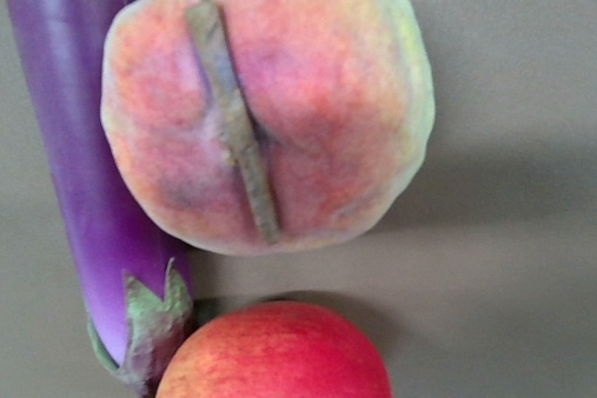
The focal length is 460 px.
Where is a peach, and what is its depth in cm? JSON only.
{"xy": [327, 53], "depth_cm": 8.4}
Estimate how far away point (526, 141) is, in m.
0.15
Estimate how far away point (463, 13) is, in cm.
13.8
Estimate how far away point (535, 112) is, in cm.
14.3
